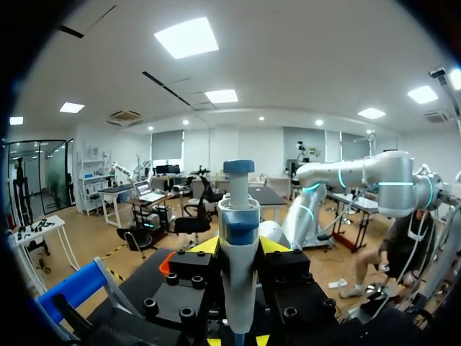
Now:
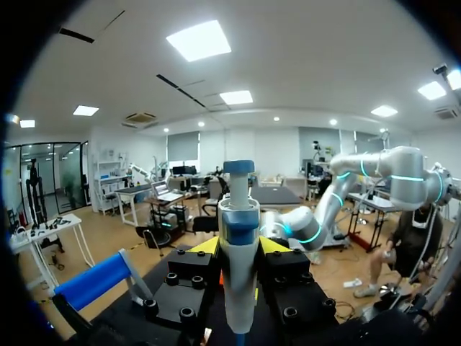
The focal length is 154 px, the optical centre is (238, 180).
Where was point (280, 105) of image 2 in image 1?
[265, 105]
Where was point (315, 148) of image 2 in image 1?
[300, 148]
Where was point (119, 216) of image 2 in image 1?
[102, 217]
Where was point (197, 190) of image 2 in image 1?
[180, 190]
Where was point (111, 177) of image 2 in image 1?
[95, 176]
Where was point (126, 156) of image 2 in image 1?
[110, 155]
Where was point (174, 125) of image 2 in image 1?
[158, 123]
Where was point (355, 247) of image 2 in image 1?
[340, 247]
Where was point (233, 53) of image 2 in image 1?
[221, 51]
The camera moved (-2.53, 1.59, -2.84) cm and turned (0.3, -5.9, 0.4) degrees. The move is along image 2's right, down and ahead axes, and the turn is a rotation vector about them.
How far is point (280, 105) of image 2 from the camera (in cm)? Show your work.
Same point in image 1: (265, 105)
Lens distortion: too large to triangulate
Estimated depth ~ 334.5 cm
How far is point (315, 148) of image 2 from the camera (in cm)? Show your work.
Same point in image 1: (300, 148)
Lens distortion: too large to triangulate
Estimated depth ~ 206.1 cm
